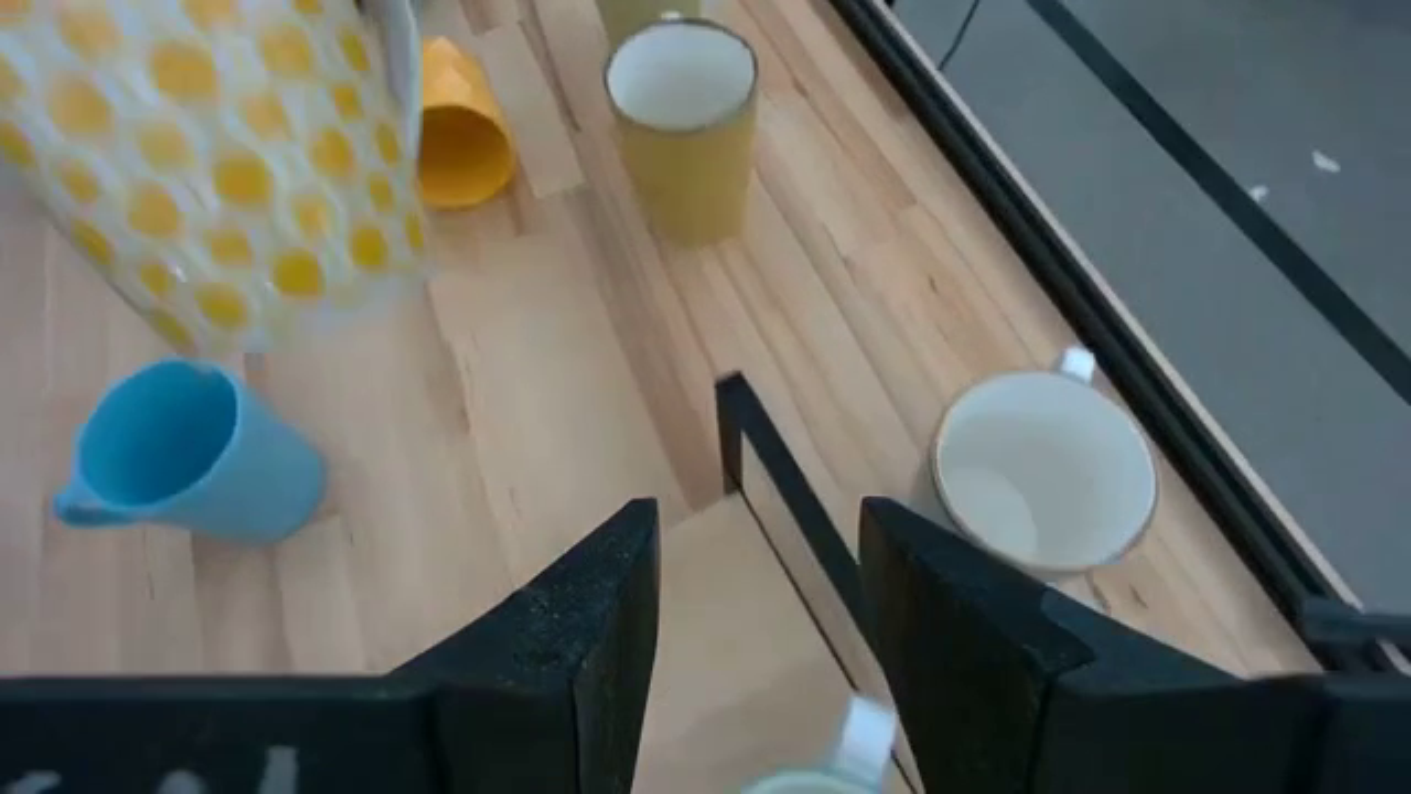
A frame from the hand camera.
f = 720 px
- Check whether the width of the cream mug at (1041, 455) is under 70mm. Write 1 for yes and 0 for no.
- 0
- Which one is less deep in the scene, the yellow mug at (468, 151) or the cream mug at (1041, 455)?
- The cream mug.
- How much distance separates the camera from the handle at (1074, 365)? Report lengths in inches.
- 13.8in.
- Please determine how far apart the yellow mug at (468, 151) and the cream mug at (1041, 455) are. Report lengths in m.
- 0.446m.
